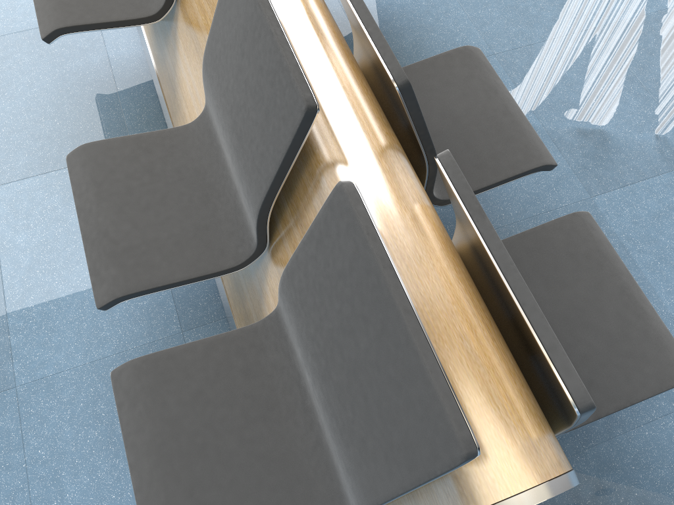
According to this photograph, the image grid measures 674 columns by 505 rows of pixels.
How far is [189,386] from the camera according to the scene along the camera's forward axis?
132 centimetres

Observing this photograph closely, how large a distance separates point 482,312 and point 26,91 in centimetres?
200

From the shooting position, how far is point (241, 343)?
1.38m

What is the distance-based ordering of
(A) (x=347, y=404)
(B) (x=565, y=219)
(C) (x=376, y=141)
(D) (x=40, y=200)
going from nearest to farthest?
(A) (x=347, y=404) < (C) (x=376, y=141) < (B) (x=565, y=219) < (D) (x=40, y=200)

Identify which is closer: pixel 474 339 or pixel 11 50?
pixel 474 339

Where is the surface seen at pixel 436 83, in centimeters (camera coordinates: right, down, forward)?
(30, -51, 178)

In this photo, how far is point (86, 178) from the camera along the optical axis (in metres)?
1.56

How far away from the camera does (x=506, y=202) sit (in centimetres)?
206

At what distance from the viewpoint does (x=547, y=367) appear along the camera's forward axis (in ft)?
3.02

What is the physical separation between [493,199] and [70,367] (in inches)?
58.3

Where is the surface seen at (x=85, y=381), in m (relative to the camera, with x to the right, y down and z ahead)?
(-0.74, 0.38, 1.71)

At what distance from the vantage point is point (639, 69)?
238cm

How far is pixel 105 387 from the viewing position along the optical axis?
5.60 feet

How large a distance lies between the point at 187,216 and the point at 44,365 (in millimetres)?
671

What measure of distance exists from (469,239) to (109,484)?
3.83 feet

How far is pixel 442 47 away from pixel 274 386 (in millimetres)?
1672

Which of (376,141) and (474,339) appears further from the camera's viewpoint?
(376,141)

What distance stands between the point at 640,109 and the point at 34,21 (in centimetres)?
246

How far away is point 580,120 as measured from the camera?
221cm

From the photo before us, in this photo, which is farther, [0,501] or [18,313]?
[18,313]

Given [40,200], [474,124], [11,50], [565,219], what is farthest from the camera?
[11,50]

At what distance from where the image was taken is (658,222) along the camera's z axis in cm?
204

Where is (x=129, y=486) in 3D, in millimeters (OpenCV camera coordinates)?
(-562, 637, 1586)
